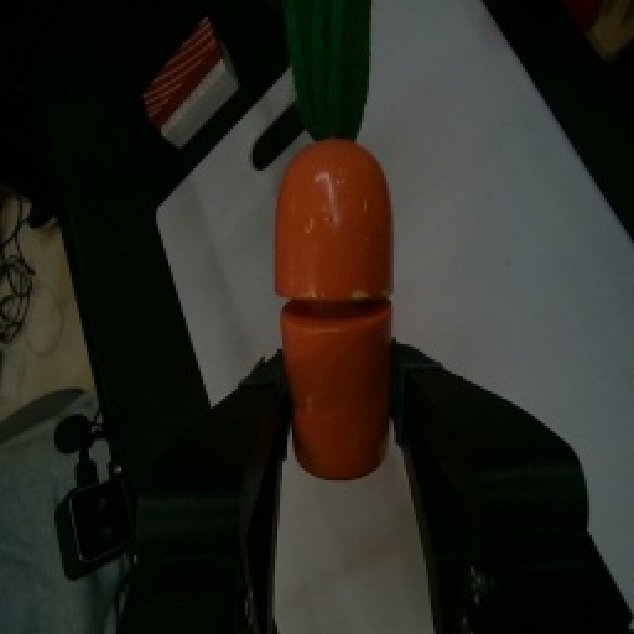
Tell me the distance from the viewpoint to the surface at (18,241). 151.9 centimetres
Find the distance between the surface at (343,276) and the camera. 10.2 centimetres
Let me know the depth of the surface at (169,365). 32.0 centimetres
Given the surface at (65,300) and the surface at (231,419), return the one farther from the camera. the surface at (65,300)
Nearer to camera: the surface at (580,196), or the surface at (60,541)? the surface at (580,196)
